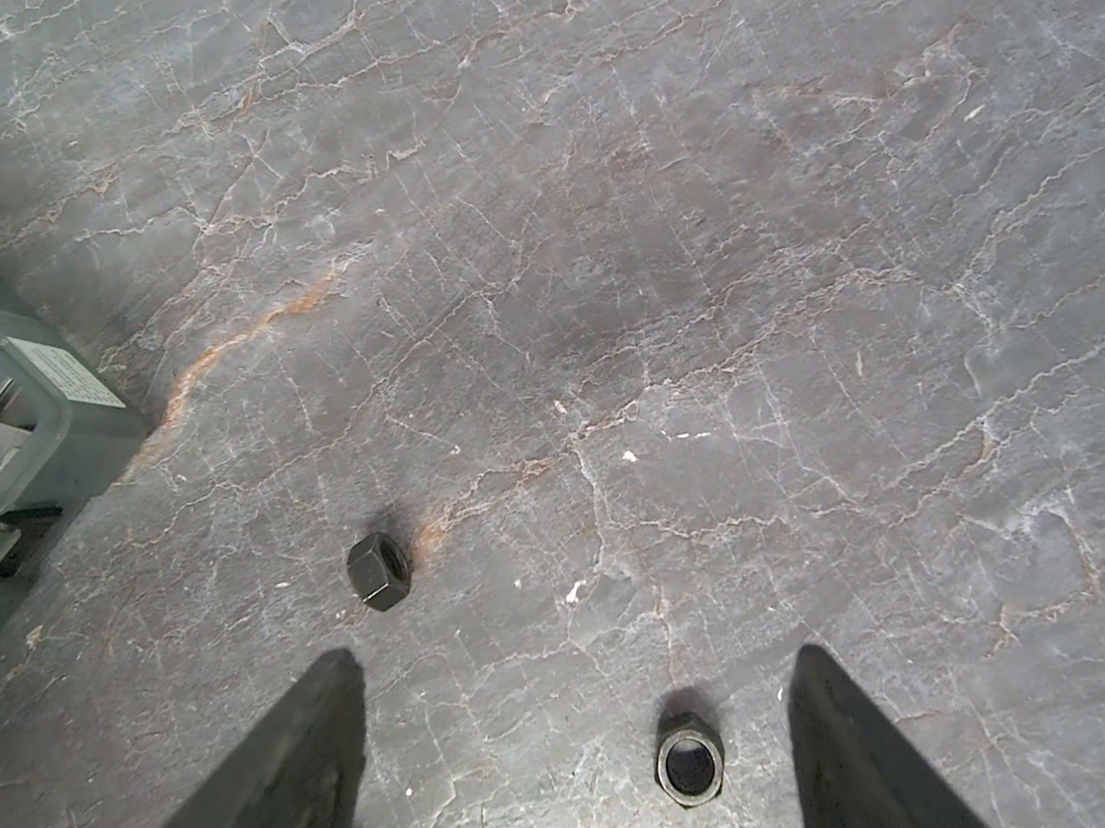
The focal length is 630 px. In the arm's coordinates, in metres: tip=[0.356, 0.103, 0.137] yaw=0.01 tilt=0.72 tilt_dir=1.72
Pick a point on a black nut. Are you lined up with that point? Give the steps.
Black nut: at (376, 559)
Going straight down, the gripper lands at: (614, 586)
Error right in the picture ≈ -0.076 m
Error up in the picture ≈ 0.010 m
Picture right, in the arm's axes = (cos(yaw), sin(yaw)) = (cos(0.01), sin(0.01)) = (1.000, 0.010)
Picture up, in the arm's axes = (-sin(yaw), cos(yaw)) = (-0.010, 1.000)
Move = error right * picture right + error up * picture up = -0.076 * (1.000, 0.010) + 0.010 * (-0.010, 1.000) = (-0.076, 0.009) m
New position = tip + move = (0.356, 0.103) + (-0.076, 0.009) = (0.280, 0.112) m
Length of the move = sqrt((-0.076)^2 + 0.009^2) = 0.077 m
Lined up (within 0.02 m)? 0.077 >= 0.02, so no
